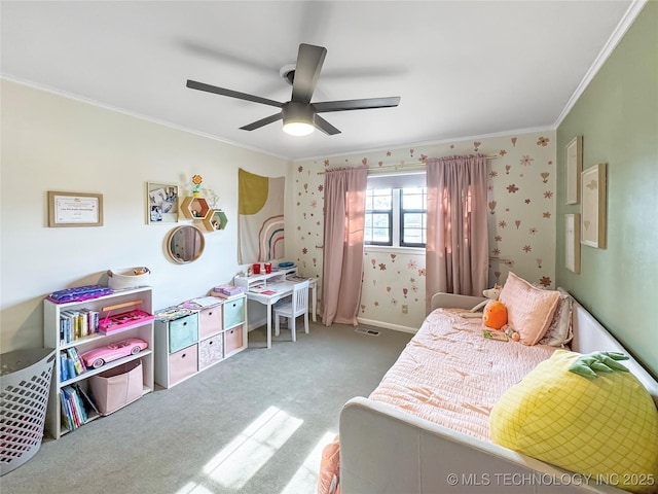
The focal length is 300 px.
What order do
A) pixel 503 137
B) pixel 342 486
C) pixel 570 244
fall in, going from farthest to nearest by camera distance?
pixel 503 137 > pixel 570 244 > pixel 342 486

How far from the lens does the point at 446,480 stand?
1.03 meters

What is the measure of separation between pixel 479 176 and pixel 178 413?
3516mm

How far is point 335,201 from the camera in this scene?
3.99 meters

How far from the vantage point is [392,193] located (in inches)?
153

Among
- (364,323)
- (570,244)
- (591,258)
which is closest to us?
(591,258)

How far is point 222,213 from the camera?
335cm

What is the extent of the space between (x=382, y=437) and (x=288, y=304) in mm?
2793

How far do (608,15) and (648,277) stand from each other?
3.88ft

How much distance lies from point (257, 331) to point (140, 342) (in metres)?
1.54

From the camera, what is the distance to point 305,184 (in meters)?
4.32

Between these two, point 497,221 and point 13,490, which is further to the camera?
point 497,221

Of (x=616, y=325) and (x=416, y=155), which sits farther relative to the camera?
(x=416, y=155)

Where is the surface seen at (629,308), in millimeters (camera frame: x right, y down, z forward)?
(1425, 290, 1400)

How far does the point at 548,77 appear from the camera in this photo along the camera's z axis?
1.92 m

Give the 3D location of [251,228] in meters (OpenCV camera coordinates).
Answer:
(-0.99, -0.23, 3.78)

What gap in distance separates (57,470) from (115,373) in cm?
72

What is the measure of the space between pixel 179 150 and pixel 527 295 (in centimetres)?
339

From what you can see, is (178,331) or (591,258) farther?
(178,331)

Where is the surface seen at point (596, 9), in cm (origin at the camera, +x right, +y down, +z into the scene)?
(118, -105, 131)

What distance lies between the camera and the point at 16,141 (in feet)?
6.43

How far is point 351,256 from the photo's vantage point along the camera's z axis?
154 inches

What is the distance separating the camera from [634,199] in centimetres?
133
